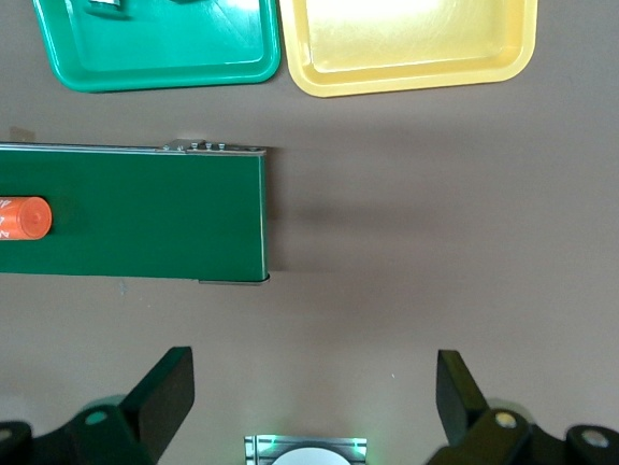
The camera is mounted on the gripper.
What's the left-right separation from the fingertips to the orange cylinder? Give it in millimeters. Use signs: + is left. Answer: 320
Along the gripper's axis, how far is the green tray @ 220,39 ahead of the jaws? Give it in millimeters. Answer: 327
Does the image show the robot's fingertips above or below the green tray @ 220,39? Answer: below
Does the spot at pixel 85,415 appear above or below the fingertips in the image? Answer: below
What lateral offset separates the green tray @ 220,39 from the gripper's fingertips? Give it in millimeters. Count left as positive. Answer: 127
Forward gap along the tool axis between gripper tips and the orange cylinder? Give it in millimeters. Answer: 271
